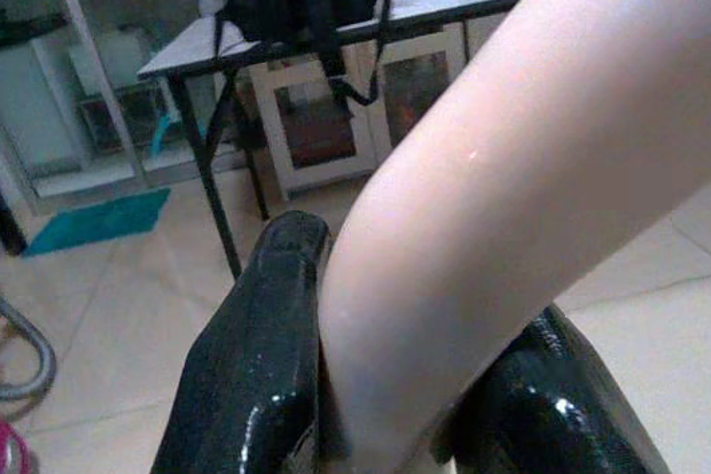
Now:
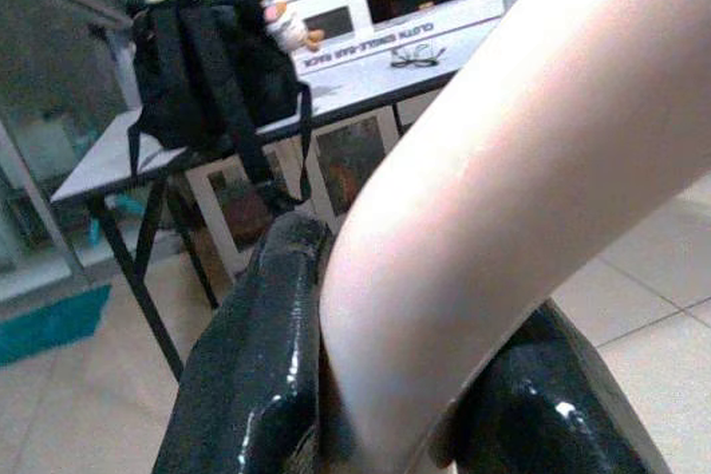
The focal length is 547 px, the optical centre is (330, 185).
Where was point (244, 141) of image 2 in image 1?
[324, 36]
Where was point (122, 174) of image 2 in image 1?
[205, 57]
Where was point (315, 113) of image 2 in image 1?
[393, 18]
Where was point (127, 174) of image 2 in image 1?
[210, 57]
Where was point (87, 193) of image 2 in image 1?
[172, 69]
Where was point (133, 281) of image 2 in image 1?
[201, 164]
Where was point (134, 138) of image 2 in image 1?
[219, 25]
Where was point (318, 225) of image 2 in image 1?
on the gripper
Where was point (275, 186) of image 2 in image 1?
[346, 82]
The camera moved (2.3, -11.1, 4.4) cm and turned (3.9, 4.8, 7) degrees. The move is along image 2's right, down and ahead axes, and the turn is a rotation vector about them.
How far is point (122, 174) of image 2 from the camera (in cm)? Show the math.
In image 1: (205, 57)
Lens distortion: small
With the camera's turn undone = (205, 57) rotated by (-3.9, -4.8, -7) degrees = (145, 112)
Disparity in y = 112 - 174 = -62 px
Pixels from centre = 112 - 185 = -73 px
Depth = (focal length * move down - pixels from centre * move ahead) / disparity = (547 * (-11.1) - (-73) * 4.4) / (-62) = (-6071.7 - (-321.2)) / (-62) = -5750.5 / (-62) = 92.8 cm
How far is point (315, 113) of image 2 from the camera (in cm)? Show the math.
In image 1: (393, 18)
Lens distortion: small
With the camera's turn undone = (393, 18) rotated by (-3.9, -4.8, -7) degrees = (328, 55)
Disparity in y = 55 - 113 = -58 px
Pixels from centre = 55 - 185 = -130 px
Depth = (focal length * move down - pixels from centre * move ahead) / disparity = (547 * (-11.1) - (-130) * 4.4) / (-58) = (-6071.7 - (-572)) / (-58) = -5499.7 / (-58) = 94.8 cm
